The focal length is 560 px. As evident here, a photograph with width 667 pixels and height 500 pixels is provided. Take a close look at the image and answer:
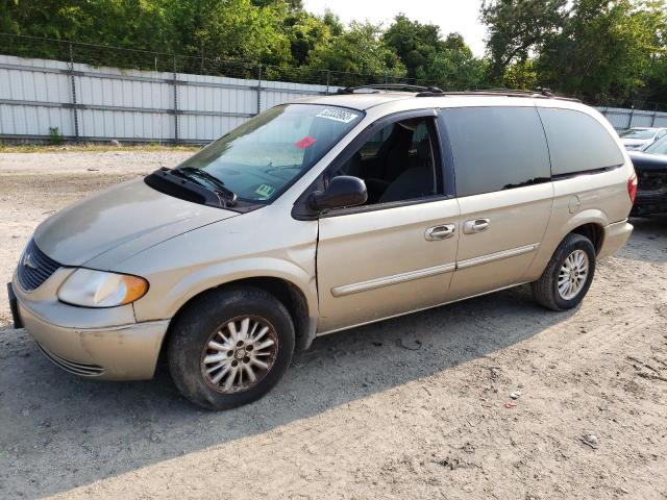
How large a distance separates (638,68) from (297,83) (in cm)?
1937

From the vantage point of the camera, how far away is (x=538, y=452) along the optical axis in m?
3.05

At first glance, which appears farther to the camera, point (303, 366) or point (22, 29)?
point (22, 29)

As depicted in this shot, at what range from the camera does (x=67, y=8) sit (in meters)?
15.8

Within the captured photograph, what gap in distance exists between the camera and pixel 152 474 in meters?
2.71

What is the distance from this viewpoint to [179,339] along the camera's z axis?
2986 millimetres

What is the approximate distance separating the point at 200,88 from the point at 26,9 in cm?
495

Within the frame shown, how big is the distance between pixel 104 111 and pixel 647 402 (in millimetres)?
15192

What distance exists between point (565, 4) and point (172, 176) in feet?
95.5

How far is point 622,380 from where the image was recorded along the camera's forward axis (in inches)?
153

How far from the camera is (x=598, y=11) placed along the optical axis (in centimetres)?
2694

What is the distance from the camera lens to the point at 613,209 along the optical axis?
5027 millimetres

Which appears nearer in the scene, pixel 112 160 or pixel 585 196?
pixel 585 196

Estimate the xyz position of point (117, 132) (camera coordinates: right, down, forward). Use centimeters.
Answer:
(-609, -330, 1569)

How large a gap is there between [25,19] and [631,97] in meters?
30.5

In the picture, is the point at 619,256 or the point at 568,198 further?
the point at 619,256

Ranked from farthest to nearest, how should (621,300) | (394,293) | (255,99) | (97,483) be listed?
1. (255,99)
2. (621,300)
3. (394,293)
4. (97,483)

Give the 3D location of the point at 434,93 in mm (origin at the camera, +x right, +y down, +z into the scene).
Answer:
(751, -1171, 4160)

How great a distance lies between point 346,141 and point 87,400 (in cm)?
220

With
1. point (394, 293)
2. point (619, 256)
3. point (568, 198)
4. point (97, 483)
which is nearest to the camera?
point (97, 483)

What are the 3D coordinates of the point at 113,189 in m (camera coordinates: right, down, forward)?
(-1.57, -0.43, 3.97)

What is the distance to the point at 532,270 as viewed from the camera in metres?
4.63

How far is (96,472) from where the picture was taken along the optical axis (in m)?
2.70
